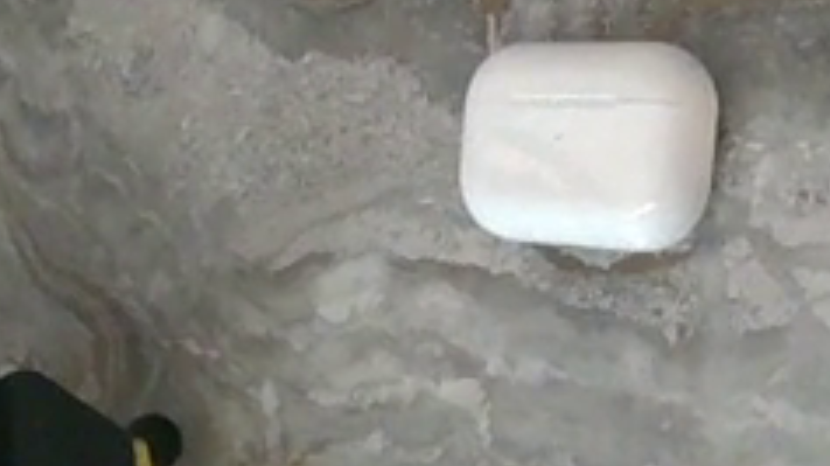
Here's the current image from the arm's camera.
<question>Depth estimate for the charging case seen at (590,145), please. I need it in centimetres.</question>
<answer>Approx. 29.1 centimetres</answer>
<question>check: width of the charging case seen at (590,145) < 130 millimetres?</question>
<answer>Yep</answer>
